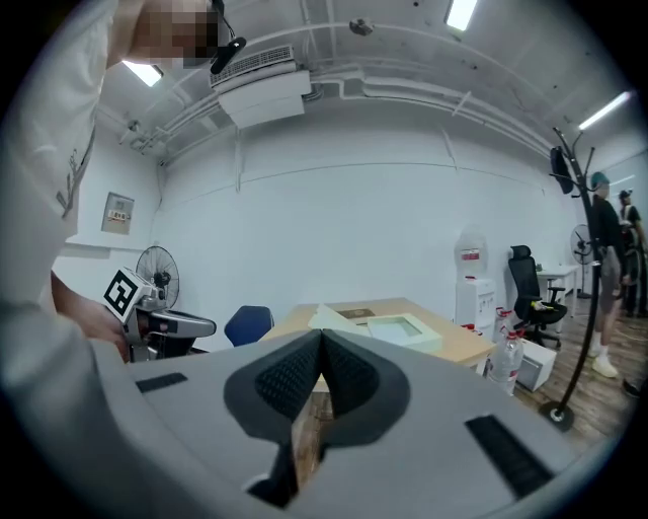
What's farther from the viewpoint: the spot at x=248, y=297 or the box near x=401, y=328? The spot at x=248, y=297.
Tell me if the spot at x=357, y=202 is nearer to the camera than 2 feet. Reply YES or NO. NO.
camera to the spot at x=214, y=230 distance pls 5.2 feet.
